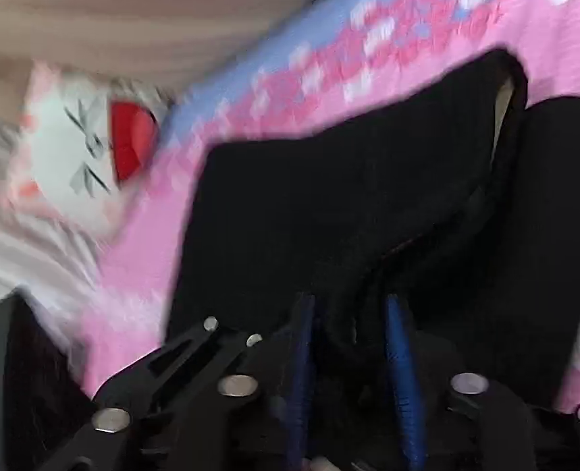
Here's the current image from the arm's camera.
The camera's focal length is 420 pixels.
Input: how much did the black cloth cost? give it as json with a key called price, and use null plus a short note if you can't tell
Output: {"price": null, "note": "can't tell the price from a photo"}
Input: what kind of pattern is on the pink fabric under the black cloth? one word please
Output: floral
Input: Which of point 79,272 and point 281,83 is at the front, depth-wise?
Output: Weighing point 79,272 against point 281,83 for camera distance, the nearer is point 281,83.
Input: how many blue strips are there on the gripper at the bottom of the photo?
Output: there are two blue strips.
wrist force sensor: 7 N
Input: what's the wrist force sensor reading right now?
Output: it reads 7 N
